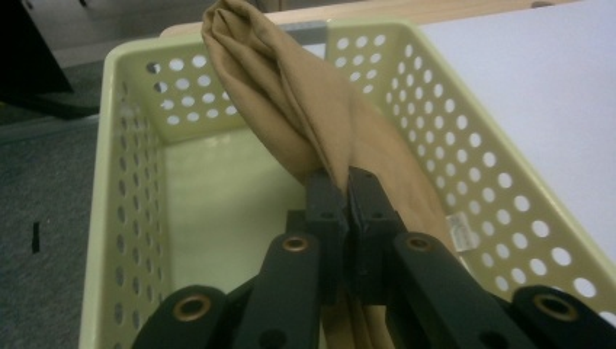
Question: Identify the one closer to the camera: the point at (584, 133) or the point at (451, 234).
Answer: the point at (451, 234)

Question: please estimate depth for the point at (362, 330)
Report lengths in inches.
Answer: 3.5 inches

Question: Along the optical axis, what's the offset from the point at (446, 71) to the point at (278, 169) in inches?
Answer: 1.8 inches

Question: Compute the depth of the point at (55, 111) in camera coordinates. Report lengths in inches.
Answer: 39.0 inches

Question: How far off is the point at (464, 242) from whoever took this picture in inches?
Answer: 8.1 inches

Question: Find the real distance, not the image one, between the point at (451, 234) and the point at (464, 242). Report lengths in inches.
Answer: 0.4 inches

